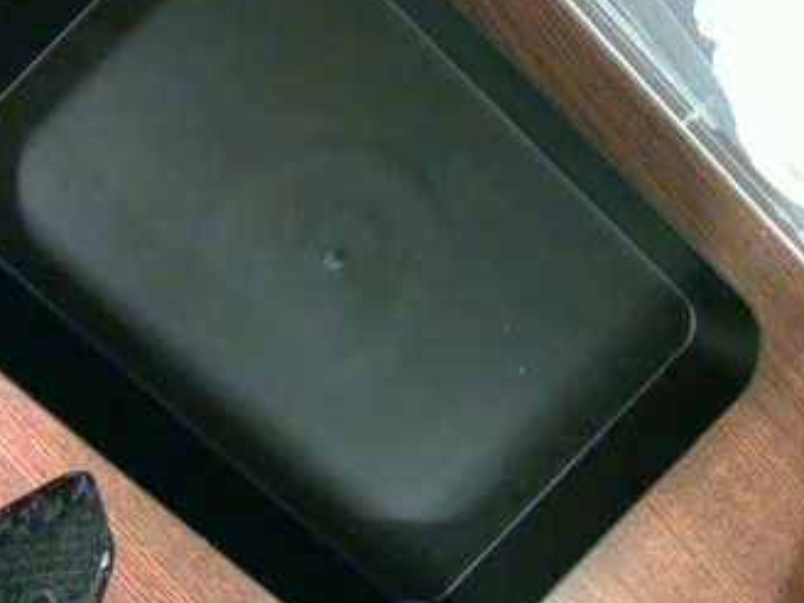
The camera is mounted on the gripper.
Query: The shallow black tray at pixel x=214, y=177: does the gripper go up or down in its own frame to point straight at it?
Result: down
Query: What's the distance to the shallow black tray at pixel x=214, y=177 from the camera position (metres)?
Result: around 0.291 m
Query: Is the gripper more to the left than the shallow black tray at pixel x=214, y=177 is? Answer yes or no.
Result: no
